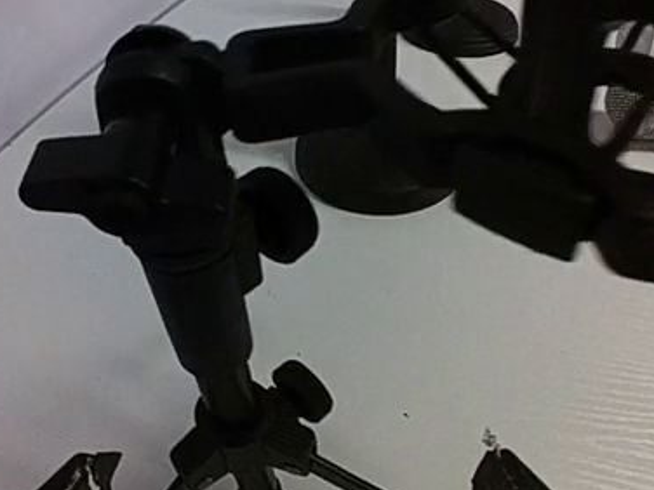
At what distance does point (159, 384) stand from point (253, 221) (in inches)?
6.84

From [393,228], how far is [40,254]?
211 mm

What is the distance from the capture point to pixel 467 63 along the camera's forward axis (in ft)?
1.516

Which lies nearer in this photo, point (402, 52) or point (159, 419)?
point (159, 419)

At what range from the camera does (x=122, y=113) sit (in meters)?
0.082

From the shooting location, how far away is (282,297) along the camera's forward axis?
0.305 metres

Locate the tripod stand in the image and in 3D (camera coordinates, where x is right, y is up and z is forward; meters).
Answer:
(209, 282), at (-0.023, -0.007, 0.113)

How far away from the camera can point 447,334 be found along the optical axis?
285 mm

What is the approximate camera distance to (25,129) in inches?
17.46

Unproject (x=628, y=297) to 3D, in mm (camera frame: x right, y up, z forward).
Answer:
(163, -32, 293)

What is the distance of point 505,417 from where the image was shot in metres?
0.253

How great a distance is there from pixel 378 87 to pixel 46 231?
1.051 feet

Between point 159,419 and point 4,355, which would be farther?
point 4,355

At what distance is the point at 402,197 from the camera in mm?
339

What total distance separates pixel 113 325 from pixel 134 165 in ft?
0.790

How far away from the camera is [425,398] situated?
262 millimetres

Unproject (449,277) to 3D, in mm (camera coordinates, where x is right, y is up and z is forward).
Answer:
(65, -18, 311)

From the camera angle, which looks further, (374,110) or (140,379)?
(140,379)
